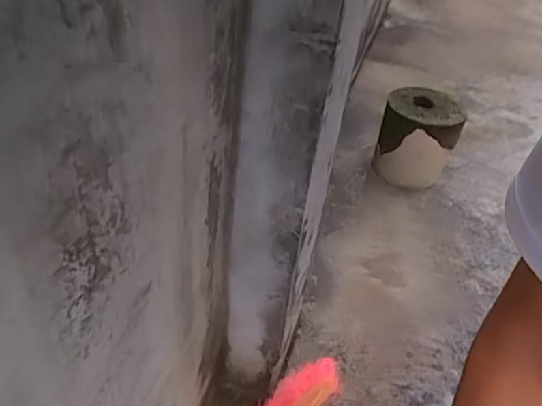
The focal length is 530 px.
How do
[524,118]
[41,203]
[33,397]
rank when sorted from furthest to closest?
[524,118] → [33,397] → [41,203]

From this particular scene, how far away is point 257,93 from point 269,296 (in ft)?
1.300

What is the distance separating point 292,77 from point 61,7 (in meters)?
0.375

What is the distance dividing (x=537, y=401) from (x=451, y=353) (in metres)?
1.031

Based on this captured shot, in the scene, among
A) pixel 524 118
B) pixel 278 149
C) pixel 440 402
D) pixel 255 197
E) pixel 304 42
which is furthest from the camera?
pixel 524 118

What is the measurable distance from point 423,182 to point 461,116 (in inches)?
10.19

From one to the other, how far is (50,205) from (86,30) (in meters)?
0.118

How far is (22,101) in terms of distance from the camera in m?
0.296

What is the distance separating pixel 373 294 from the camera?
147.3 centimetres

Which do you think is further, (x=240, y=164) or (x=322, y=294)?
(x=322, y=294)

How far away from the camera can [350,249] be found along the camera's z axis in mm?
1600

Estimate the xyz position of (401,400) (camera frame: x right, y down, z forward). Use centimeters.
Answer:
(30.0, 45.4, 120.9)

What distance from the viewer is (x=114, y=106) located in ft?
1.295

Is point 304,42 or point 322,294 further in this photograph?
point 322,294

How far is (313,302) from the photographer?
1.401 meters

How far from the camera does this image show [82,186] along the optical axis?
386 millimetres

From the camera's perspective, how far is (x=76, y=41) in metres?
0.326

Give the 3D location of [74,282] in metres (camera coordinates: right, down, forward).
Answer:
(-0.155, 0.063, 0.414)

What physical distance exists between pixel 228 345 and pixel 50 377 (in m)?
0.649

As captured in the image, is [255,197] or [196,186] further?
[255,197]

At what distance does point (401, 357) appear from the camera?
1299mm

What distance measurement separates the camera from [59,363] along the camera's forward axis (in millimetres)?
424

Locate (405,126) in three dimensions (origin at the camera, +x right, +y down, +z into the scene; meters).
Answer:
(0.460, -0.263, 1.798)
